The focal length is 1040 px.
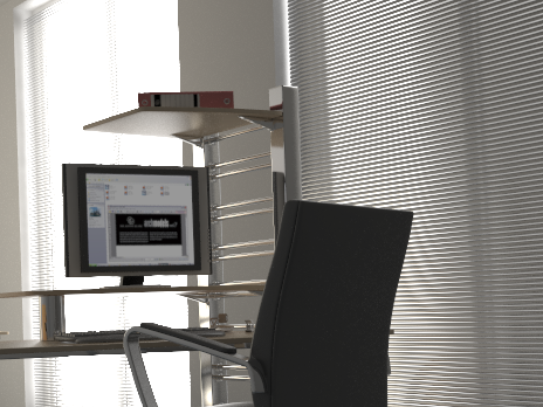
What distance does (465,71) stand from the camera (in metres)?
4.16

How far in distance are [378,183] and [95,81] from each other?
2.60 m

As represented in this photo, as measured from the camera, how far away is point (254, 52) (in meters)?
5.09

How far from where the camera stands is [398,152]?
442cm

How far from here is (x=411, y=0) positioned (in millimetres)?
4393

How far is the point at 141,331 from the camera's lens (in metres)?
2.45

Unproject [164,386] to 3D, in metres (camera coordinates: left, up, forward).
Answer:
(0.60, -1.03, 5.74)

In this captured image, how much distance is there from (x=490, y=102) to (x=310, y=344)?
6.47 feet

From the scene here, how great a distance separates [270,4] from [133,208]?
186cm

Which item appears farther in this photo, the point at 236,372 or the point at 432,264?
the point at 236,372

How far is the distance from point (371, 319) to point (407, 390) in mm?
1841

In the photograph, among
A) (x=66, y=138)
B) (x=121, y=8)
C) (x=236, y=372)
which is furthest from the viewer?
(x=66, y=138)

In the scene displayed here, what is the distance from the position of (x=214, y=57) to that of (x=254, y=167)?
1.76 m

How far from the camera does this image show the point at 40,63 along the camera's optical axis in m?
7.06

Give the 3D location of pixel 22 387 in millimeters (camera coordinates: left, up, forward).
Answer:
(1705, -1261, 6990)

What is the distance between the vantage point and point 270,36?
16.4 feet

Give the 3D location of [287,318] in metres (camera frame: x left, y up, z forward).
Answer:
(-0.03, -0.26, 2.29)

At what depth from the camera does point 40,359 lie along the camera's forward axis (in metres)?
6.95

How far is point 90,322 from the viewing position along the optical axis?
21.8 feet

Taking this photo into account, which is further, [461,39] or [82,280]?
[82,280]

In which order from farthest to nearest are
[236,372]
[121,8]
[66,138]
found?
[66,138]
[121,8]
[236,372]

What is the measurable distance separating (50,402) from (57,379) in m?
0.20

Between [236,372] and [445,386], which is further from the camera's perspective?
[236,372]
